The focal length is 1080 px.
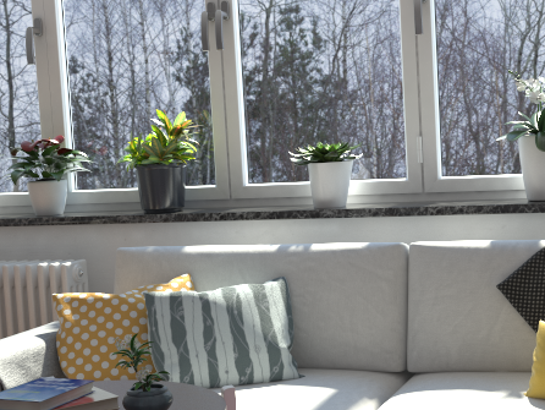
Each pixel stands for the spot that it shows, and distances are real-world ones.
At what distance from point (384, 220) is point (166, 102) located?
1072mm

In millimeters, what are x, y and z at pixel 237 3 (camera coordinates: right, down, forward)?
(-129, -764, 4147)

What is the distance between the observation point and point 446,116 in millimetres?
3884

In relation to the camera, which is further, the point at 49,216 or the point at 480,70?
the point at 49,216

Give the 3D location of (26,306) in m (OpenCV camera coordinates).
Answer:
(-0.91, 0.38, 4.08)

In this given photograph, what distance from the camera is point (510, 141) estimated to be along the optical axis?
381 cm

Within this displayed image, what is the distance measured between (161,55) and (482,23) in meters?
1.26

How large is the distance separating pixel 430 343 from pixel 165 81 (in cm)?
162

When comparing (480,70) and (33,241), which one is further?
(33,241)

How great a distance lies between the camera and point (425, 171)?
153 inches

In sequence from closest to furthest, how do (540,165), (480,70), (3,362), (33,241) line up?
(3,362)
(540,165)
(480,70)
(33,241)

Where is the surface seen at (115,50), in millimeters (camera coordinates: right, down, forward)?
(-616, -607, 4353)

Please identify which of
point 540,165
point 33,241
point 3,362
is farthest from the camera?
point 33,241

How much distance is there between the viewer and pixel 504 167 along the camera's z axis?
3.82 meters

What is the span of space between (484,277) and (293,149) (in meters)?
1.11

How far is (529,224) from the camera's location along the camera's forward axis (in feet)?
11.7

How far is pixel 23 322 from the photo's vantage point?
4.05m

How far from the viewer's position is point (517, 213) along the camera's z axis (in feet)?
11.7

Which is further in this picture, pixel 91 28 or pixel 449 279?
pixel 91 28

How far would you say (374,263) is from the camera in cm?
341

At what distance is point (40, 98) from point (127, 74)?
385mm

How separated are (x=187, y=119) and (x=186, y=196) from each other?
0.30 meters

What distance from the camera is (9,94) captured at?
14.9 feet
